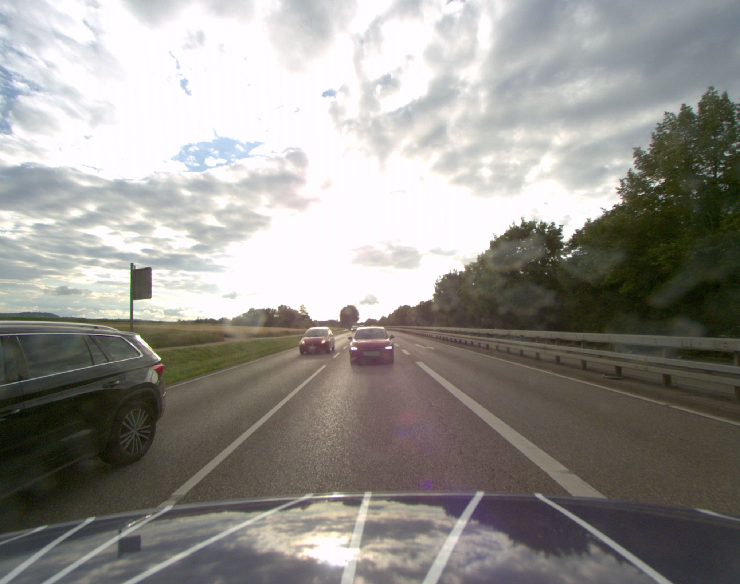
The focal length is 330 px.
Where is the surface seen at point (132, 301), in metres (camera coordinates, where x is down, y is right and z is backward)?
(0.35, -7.60, -10.63)

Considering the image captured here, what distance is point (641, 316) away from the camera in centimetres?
2326

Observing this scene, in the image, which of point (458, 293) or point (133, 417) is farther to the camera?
point (458, 293)

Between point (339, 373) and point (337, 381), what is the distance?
158 centimetres

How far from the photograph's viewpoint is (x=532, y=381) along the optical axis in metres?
8.83

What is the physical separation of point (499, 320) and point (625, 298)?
25.3m

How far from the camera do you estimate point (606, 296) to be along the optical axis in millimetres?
23620

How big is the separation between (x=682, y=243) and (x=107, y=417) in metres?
22.8

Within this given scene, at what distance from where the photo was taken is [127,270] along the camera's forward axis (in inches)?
415

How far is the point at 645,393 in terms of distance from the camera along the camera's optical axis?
6.66 meters

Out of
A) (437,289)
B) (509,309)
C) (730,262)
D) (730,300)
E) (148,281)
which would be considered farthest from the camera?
(437,289)

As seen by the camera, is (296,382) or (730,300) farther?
(730,300)

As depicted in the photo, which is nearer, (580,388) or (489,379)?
(580,388)

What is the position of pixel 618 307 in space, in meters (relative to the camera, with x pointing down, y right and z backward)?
(1.25, 18.29, -24.46)

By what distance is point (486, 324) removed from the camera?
173 ft

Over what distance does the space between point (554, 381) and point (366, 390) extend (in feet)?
16.6

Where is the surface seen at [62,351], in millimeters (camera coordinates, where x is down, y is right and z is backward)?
(602, -3079, -3264)

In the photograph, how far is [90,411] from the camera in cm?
317

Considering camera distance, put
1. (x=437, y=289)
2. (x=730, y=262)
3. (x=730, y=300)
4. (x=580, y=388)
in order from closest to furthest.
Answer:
(x=580, y=388)
(x=730, y=262)
(x=730, y=300)
(x=437, y=289)

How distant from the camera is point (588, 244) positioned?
66.9ft

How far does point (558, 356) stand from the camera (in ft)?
32.5

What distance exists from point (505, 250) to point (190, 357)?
3891cm

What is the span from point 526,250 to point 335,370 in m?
30.9
